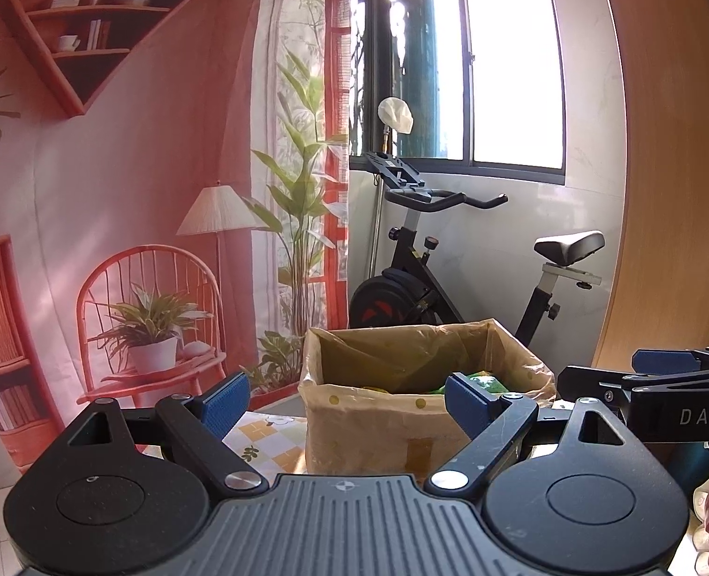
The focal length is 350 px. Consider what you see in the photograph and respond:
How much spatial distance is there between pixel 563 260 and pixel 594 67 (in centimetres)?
79.7

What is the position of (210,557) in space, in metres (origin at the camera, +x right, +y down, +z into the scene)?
(-0.022, 0.041, 0.038)

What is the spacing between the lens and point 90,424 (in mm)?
71

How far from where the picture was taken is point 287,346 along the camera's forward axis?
3.677 feet

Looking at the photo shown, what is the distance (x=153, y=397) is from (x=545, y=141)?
1.663m

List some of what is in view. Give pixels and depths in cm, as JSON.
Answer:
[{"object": "table", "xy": [267, 440], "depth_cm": 56.8}]

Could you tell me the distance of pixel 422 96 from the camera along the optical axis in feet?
5.304

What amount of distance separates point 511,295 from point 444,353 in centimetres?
95.4

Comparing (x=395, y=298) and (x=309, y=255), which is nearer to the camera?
(x=309, y=255)

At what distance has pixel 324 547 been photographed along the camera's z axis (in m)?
0.043

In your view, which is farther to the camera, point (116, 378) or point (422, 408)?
point (116, 378)

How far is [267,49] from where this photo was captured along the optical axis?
80.8cm

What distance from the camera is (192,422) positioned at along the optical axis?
0.263ft

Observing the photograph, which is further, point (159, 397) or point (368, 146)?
point (368, 146)

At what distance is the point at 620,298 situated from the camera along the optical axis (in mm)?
579

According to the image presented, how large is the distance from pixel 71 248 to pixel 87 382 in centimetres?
33.2

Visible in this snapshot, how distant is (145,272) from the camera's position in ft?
2.393

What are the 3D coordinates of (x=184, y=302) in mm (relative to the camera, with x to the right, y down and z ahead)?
(-433, 37, 825)
